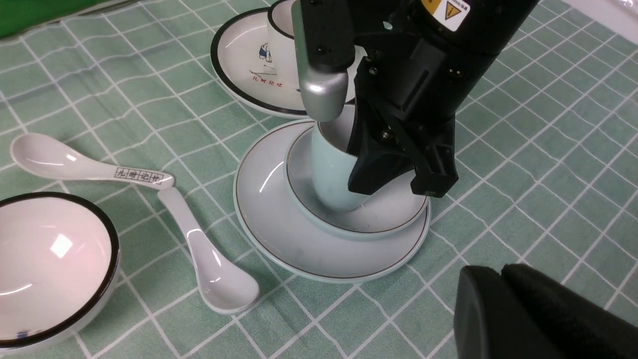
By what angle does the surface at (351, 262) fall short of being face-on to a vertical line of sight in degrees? 14
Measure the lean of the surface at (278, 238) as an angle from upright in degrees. 68
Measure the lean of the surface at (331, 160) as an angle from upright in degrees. 0
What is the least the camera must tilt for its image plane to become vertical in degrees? 52
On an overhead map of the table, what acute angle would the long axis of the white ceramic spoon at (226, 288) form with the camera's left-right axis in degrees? 50
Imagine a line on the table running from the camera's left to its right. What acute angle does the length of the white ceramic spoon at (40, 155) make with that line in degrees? 0
